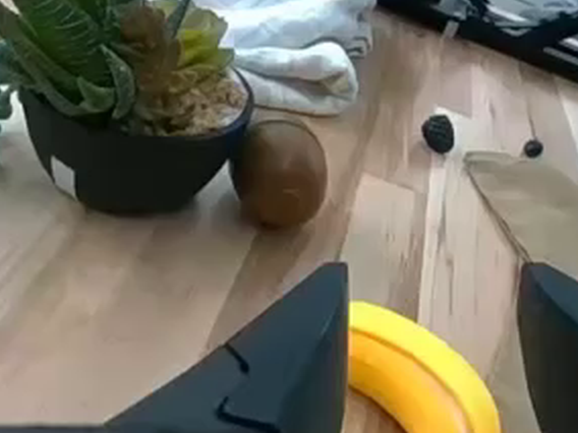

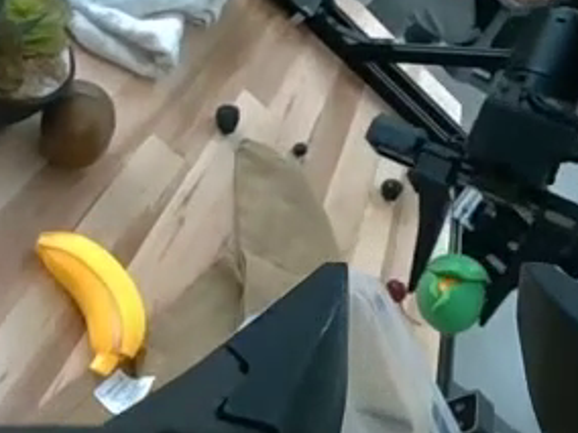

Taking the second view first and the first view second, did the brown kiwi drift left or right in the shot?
right
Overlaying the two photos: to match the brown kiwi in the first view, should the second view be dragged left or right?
right
